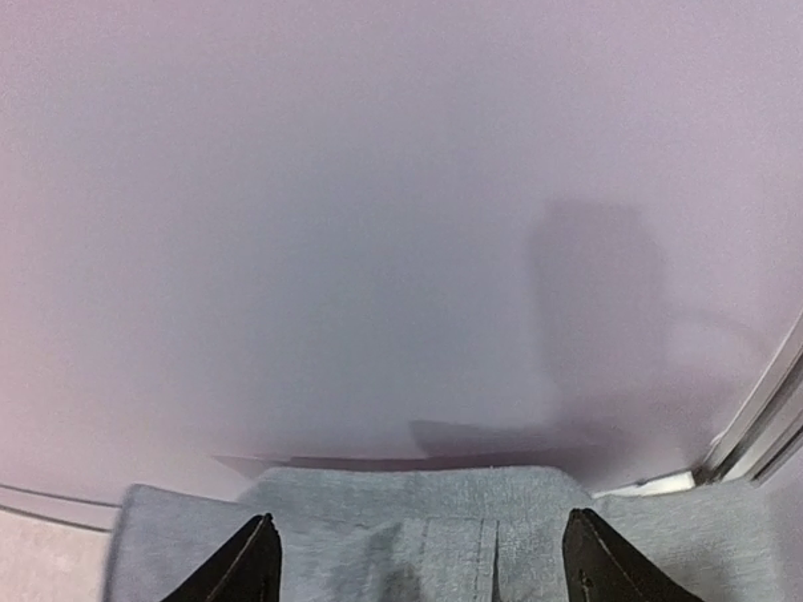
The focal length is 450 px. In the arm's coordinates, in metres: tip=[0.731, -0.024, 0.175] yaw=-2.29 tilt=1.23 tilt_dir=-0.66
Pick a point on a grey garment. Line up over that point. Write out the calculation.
Grey garment: at (383, 548)
Spot straight below the gripper: (453, 580)
Error right in the image ≈ -0.023 m
Error up in the image ≈ 0.013 m
Image right, in the arm's axes = (cos(yaw), sin(yaw)) = (cos(-2.29), sin(-2.29)) = (-0.659, -0.752)
Image up, in the arm's axes = (-sin(yaw), cos(yaw)) = (0.752, -0.659)
Move = error right * image right + error up * image up = -0.023 * (-0.659, -0.752) + 0.013 * (0.752, -0.659) = (0.025, 0.009) m
New position = tip + move = (0.731, -0.024) + (0.025, 0.009) = (0.756, -0.015) m
Distance to move = sqrt(0.025^2 + 0.009^2) = 0.027 m
Lined up before moving (within 0.02 m)? 0.027 >= 0.02, so no
